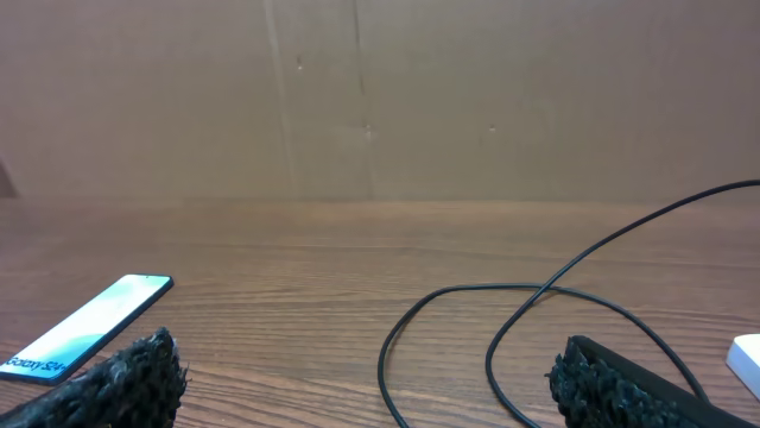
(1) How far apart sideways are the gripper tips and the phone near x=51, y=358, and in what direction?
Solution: left: 31.0 cm
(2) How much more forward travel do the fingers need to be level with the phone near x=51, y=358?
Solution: 19.8 cm
